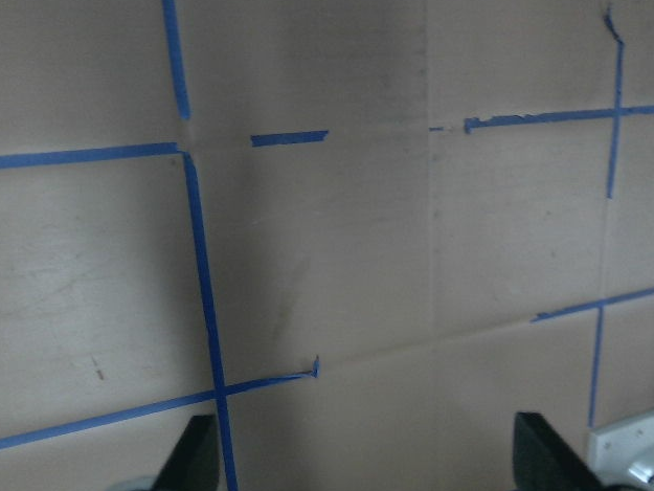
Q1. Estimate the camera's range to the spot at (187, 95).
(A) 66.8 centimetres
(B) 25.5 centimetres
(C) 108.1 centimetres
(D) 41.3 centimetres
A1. (D) 41.3 centimetres

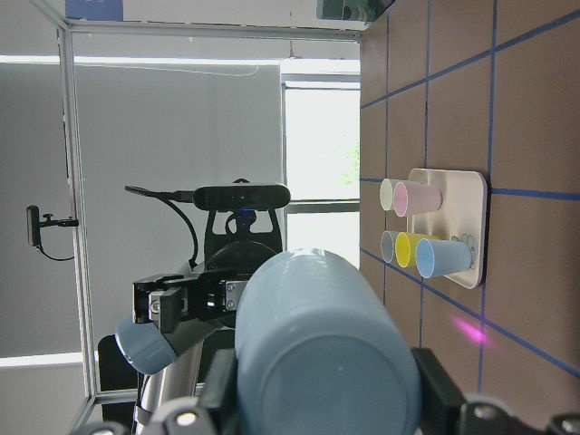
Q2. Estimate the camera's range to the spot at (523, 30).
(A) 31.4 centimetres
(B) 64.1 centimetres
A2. (B) 64.1 centimetres

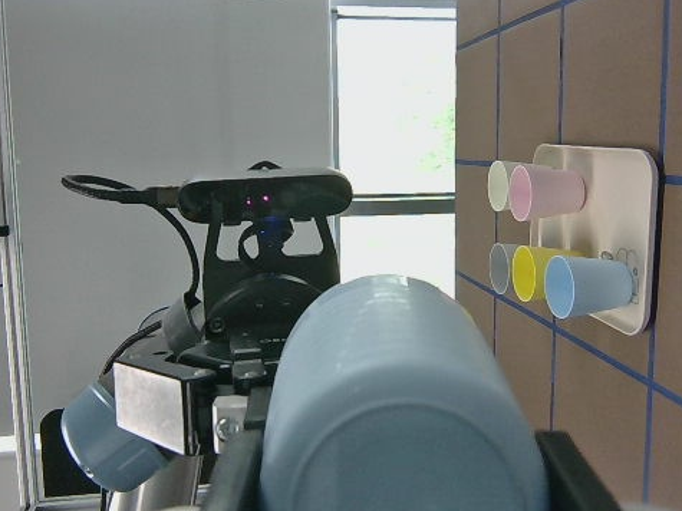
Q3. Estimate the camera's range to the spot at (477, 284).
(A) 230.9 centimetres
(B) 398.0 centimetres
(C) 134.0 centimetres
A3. (C) 134.0 centimetres

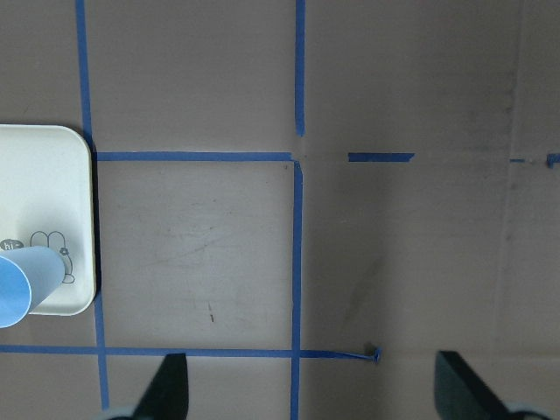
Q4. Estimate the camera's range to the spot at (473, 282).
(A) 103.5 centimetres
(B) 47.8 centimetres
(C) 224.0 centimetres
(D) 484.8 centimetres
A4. (B) 47.8 centimetres

